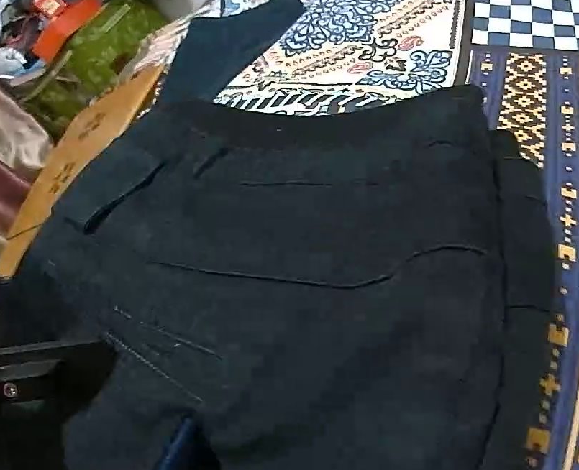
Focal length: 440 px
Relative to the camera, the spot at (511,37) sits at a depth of 22.7 cm.
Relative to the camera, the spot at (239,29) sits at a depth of 48.9 cm.
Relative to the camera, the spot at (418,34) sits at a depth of 25.4 cm.
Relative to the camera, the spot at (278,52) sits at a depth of 28.7 cm.
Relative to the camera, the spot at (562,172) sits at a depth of 16.4 cm.
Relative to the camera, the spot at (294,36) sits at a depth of 29.5 cm.
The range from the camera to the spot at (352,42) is 27.3 cm.
